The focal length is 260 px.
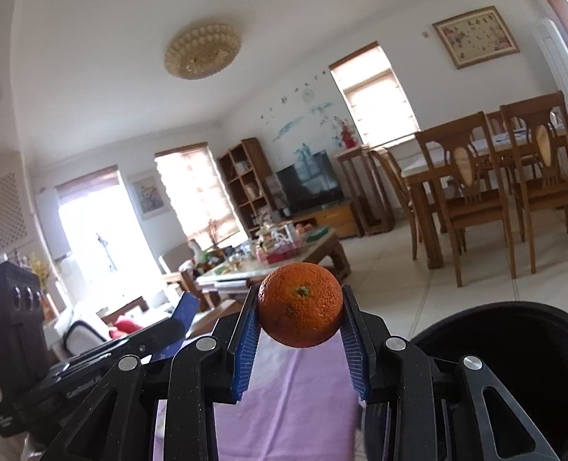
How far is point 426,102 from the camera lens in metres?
2.740

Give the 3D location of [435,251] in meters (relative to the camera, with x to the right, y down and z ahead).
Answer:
(1.175, 0.163, 1.816)

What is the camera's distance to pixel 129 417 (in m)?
0.047

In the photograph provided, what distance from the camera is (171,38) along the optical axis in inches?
75.21

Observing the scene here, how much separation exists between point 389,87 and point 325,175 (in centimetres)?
159.5

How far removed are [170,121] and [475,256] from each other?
4562 mm

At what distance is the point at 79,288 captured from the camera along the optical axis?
2.687 m

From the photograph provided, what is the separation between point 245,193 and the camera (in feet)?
15.903

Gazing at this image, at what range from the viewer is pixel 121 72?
2.029 metres

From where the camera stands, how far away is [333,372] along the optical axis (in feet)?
1.100

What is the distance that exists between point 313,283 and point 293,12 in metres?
3.237

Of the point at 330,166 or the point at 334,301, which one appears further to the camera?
the point at 330,166

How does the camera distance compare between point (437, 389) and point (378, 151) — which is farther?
point (378, 151)

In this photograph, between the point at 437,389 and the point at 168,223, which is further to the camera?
the point at 168,223

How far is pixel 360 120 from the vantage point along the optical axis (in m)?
3.431

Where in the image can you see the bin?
(550, 368)

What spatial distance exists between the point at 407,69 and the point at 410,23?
0.714 metres

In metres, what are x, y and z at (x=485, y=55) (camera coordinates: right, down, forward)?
(2.418, -2.163, 1.955)
